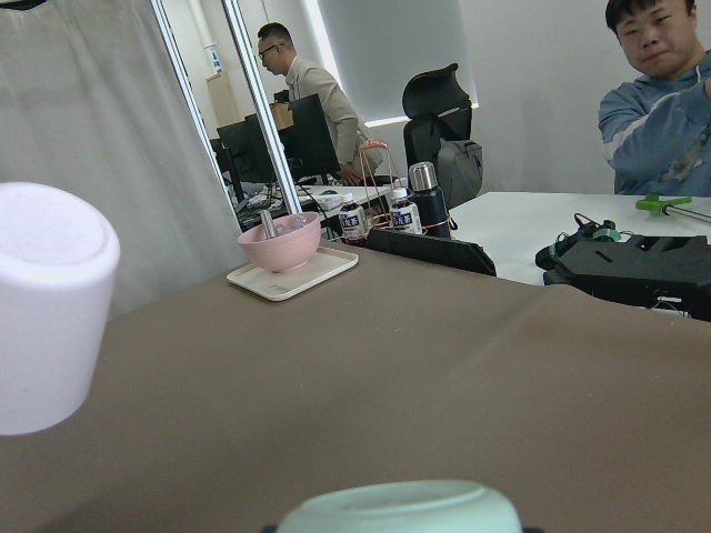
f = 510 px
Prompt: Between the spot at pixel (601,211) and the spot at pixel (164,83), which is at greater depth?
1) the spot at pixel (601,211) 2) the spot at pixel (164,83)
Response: 2

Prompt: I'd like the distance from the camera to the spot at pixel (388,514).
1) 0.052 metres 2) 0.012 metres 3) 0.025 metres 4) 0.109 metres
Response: 4

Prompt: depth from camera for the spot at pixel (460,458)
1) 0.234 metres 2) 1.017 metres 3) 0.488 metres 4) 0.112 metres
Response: 3

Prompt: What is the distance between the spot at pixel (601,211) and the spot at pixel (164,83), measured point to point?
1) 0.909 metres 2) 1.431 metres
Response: 2

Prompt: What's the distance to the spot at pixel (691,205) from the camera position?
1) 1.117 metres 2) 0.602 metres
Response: 1

